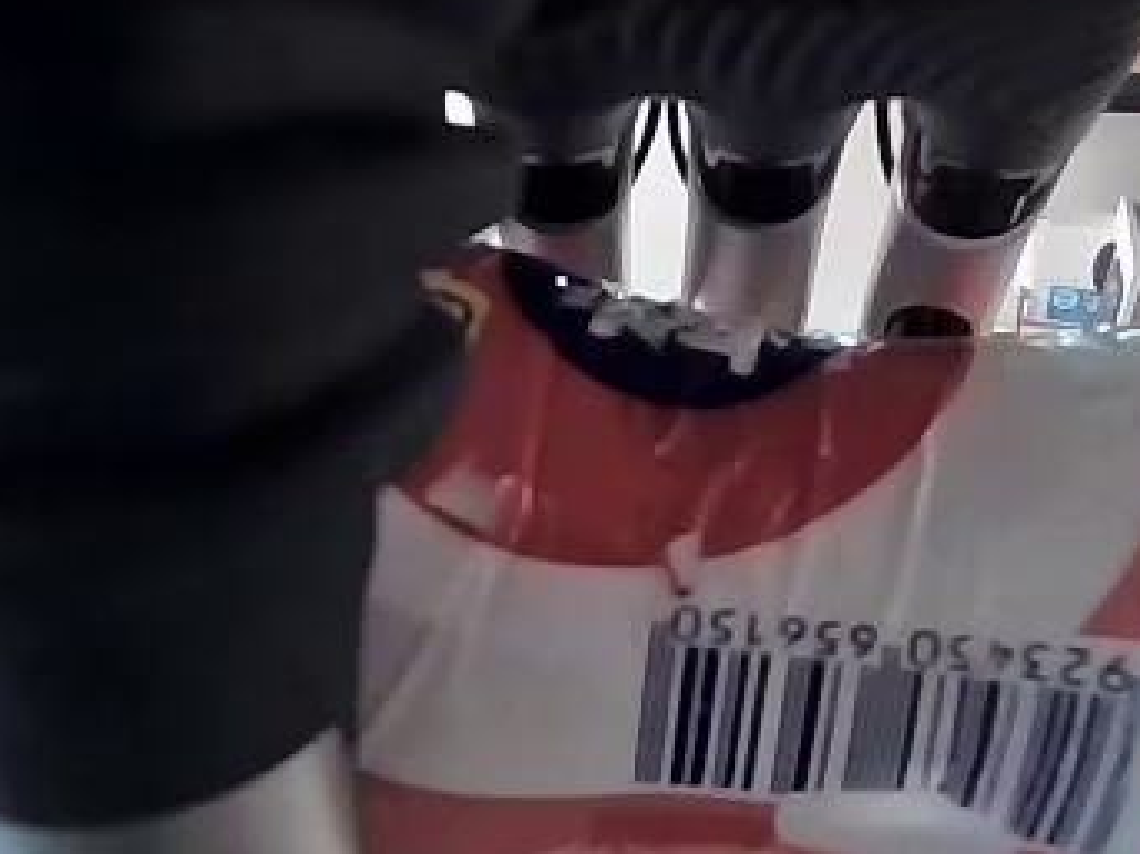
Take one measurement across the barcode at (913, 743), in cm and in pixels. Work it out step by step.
Real size: about 4.2 cm
Endpoints: (642, 708), (1126, 772)
Size in the image = sqrt((1126 - 642)^2 + (772 - 708)^2) = 488 px
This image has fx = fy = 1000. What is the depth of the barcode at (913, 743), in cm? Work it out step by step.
Depth = focal length * real size / size in the image = 1000 * 4.2 / 488 = 8.6 cm
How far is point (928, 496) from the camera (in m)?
0.089
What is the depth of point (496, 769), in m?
0.095
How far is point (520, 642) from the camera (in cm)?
9.4
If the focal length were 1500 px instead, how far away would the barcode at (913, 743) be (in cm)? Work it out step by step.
Depth = focal length * real size / size in the image = 1500 * 4.2 / 488 = 12.9 cm
